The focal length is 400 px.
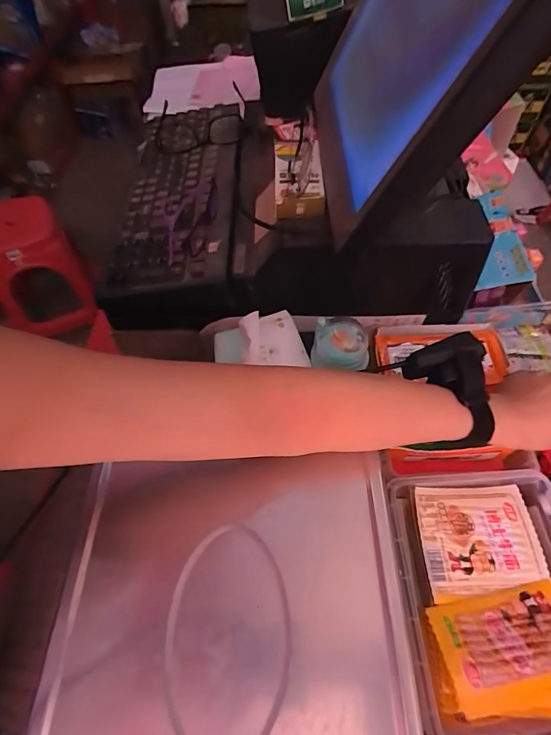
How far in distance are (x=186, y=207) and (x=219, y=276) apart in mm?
129

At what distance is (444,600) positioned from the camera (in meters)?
0.339

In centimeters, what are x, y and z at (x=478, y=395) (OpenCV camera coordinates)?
(17.3, 2.4, 34.4)

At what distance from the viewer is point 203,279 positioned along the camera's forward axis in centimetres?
44.6

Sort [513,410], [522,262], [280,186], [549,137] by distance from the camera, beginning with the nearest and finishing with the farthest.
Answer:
1. [513,410]
2. [280,186]
3. [522,262]
4. [549,137]

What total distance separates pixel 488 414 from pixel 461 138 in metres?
0.220

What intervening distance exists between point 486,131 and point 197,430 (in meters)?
0.750

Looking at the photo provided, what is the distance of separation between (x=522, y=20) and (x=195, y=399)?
0.913 ft

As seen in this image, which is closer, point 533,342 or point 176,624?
point 176,624

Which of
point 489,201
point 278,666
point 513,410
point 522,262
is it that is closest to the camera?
point 278,666

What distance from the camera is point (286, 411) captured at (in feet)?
0.941

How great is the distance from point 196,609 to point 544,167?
2719 mm

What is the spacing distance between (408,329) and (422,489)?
0.186 metres

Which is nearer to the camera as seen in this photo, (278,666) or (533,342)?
(278,666)

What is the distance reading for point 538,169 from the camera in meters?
2.194

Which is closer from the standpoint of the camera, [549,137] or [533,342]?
[533,342]

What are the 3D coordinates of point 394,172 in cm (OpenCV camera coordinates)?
(8.5, -13.9, 28.8)

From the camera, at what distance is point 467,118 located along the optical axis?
0.855 feet

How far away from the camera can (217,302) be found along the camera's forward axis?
472mm

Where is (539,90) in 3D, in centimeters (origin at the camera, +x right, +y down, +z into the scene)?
(140.2, -147.2, 214.3)

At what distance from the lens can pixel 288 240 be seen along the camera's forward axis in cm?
40.7

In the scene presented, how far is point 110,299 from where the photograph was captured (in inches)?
18.24

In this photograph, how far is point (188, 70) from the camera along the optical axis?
930mm
